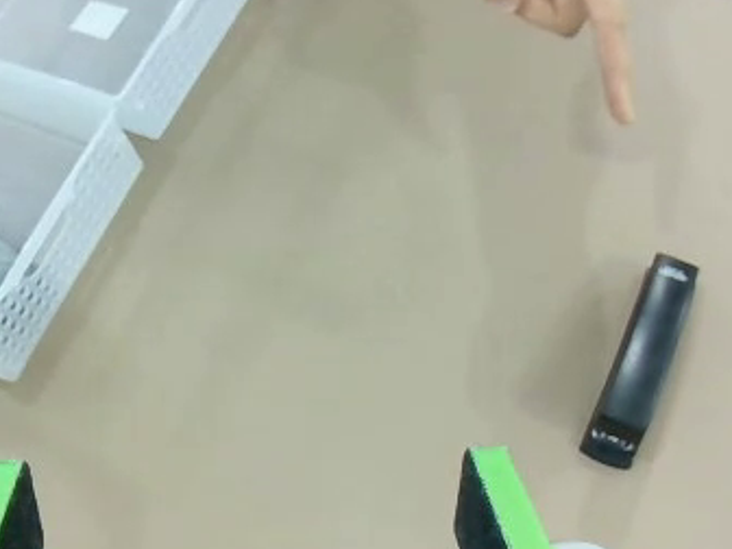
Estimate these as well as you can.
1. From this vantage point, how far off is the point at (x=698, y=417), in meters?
0.436 meters
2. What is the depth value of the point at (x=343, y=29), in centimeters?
59.2 centimeters
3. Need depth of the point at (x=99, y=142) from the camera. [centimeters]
51.1 centimeters
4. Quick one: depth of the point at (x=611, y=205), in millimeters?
495 millimeters
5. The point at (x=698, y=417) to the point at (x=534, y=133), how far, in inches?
8.4 inches
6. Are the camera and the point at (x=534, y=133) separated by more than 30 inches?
no
